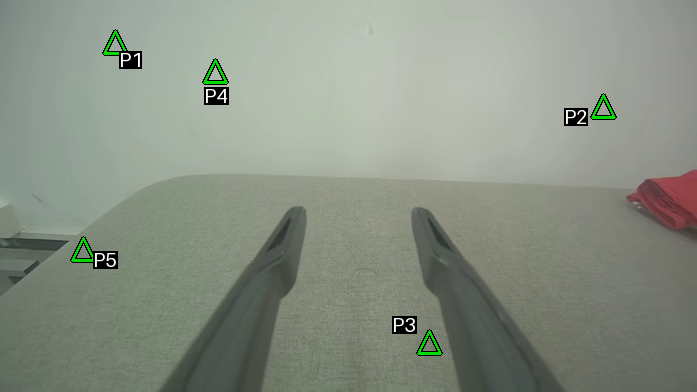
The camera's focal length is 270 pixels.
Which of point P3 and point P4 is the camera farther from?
point P4

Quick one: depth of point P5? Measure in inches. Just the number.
11.6

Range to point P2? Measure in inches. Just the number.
24.0

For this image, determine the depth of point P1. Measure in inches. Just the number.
20.5

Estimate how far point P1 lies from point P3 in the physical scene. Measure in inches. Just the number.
29.9

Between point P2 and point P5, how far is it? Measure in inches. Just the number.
39.9

